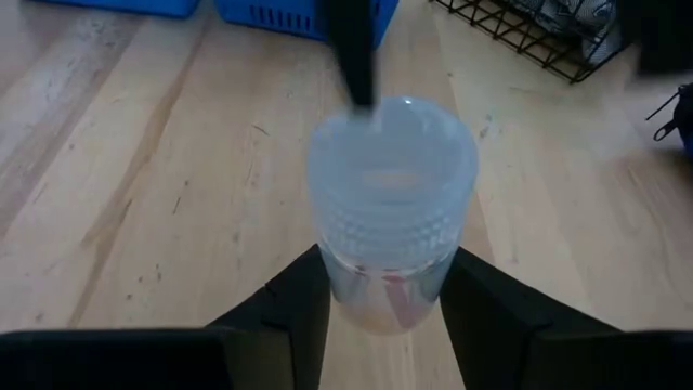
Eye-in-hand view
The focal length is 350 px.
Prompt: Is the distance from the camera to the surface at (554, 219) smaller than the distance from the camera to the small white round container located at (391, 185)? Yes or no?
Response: no

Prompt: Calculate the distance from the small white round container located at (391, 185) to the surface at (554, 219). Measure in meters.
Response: approx. 0.176 meters

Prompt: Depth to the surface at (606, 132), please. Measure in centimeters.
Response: approx. 25.6 centimeters

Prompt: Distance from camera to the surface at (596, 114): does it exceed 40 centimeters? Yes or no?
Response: no

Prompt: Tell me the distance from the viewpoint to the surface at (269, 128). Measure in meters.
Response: approx. 0.214 meters

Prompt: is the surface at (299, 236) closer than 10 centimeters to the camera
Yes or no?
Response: no

